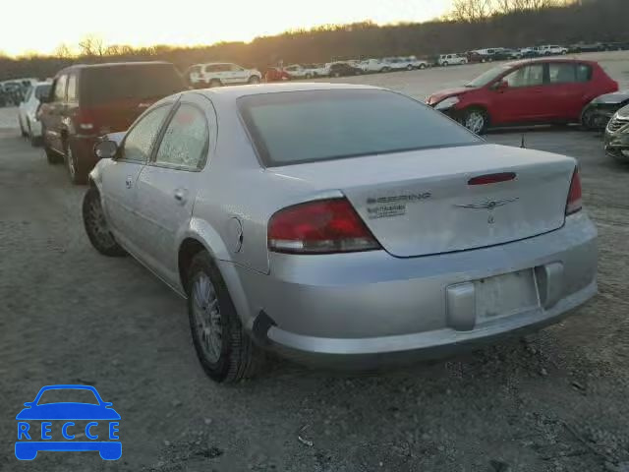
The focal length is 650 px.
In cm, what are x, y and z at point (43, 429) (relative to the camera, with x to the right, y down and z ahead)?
(-128, 92, 308)

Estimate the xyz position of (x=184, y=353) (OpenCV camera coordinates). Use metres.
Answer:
(-0.78, 0.70, 3.86)

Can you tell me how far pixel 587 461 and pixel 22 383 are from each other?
283cm

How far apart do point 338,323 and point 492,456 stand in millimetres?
868

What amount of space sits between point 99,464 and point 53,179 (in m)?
9.27

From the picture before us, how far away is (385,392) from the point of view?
327 cm

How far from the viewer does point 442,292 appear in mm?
2625

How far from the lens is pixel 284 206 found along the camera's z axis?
271 cm

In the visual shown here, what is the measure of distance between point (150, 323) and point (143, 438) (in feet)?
4.82

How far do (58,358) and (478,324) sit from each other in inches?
97.0

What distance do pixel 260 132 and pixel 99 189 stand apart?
8.55 ft

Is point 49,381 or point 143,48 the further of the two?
point 143,48

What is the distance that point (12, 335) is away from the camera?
4.17m

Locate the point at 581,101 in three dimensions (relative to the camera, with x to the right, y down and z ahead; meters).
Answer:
(5.86, -2.95, 14.25)

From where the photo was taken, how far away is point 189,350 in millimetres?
3900

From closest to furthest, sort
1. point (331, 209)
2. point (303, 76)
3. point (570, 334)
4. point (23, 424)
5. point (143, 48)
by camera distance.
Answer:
point (331, 209) → point (23, 424) → point (570, 334) → point (303, 76) → point (143, 48)

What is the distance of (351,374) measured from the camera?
281 centimetres

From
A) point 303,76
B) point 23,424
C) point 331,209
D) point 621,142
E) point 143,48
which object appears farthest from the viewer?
point 143,48

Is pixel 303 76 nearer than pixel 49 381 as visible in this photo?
No

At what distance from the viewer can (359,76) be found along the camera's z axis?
53.5m

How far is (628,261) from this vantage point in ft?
16.8

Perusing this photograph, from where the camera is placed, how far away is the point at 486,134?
1453 centimetres
